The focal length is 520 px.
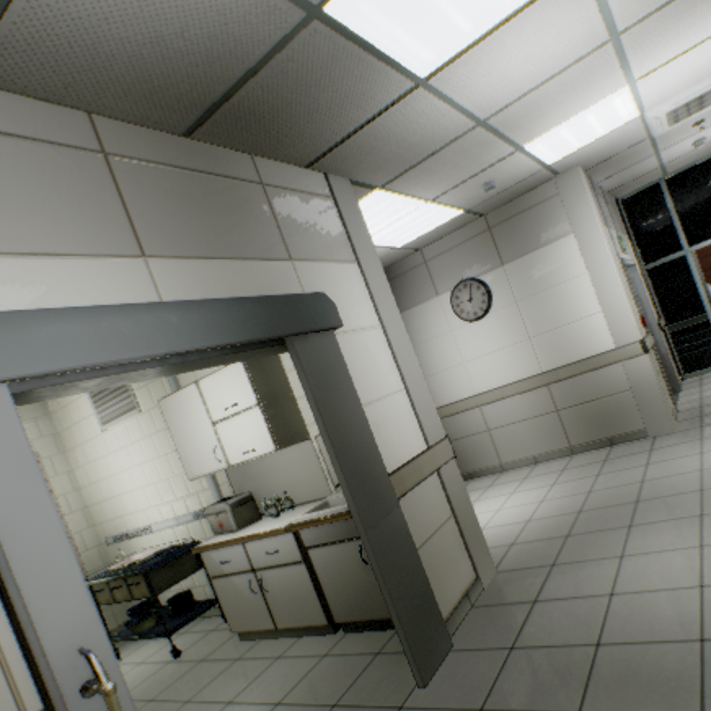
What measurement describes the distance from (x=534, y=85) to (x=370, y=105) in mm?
1316

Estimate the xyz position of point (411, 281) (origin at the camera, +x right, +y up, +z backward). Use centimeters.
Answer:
(83, 102, -745)

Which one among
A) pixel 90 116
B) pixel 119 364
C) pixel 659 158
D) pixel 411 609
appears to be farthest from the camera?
pixel 659 158

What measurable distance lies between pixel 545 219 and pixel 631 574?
14.7ft

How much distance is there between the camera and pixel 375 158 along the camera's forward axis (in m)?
4.02

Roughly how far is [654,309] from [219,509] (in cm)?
759

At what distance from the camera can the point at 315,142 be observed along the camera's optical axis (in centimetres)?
349

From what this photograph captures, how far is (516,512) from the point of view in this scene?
5107mm

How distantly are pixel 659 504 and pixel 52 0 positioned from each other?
465 cm

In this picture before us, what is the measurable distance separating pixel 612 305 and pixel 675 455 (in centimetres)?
192

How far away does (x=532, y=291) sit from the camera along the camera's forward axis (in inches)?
256

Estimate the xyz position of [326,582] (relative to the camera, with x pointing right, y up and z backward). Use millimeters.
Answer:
(-205, -1745, -3888)

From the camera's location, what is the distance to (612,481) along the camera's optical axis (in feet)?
16.0

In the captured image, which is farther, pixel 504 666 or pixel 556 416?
pixel 556 416

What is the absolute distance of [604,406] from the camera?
617cm

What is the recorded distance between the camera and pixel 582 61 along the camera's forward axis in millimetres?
3636

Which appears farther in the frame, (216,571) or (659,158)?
(659,158)

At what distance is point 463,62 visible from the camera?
3.17 metres

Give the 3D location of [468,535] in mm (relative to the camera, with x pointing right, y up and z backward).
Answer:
(865, -1368, -3780)

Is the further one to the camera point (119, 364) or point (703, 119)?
point (703, 119)

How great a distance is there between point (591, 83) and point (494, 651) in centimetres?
411

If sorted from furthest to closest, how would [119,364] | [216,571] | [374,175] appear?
[216,571] > [374,175] > [119,364]

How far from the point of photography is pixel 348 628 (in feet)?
12.7
